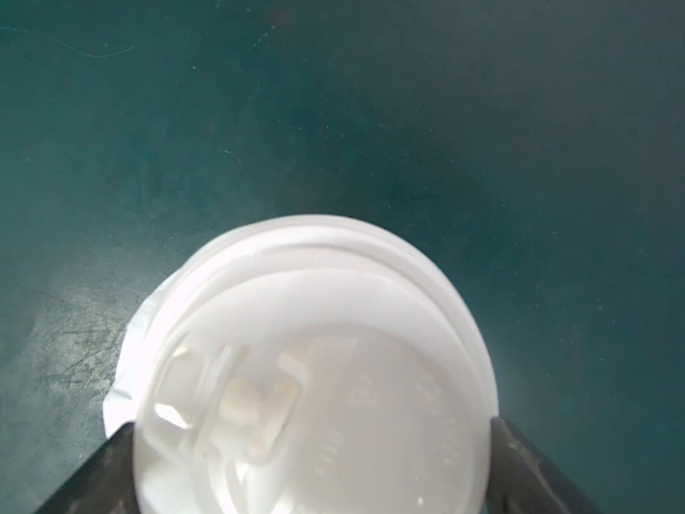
Of the two, the point at (x=174, y=417) and the point at (x=54, y=21), which one is farther back? point at (x=54, y=21)
Tell me the distance from the viewpoint to the point at (x=41, y=105). In inches, please. Digits only. 10.5
What depth would a depth sensor at the camera report for the point at (x=44, y=405) in inches? Digits only. 11.0
please estimate depth for the point at (x=171, y=22)
In inches, please. Digits only. 10.9
How far are the point at (x=44, y=405) and the point at (x=426, y=131) from each other in inches? Digits only. 13.1
Does the point at (x=426, y=131) lie beyond 30 in of the camera? Reply YES or NO. NO.
From the viewpoint of this shot, is the point at (x=215, y=89) under 20 in away? Reply YES or NO. YES.
From the point at (x=174, y=417), how far is the point at (x=41, y=105) in inches? Digits only. 11.2
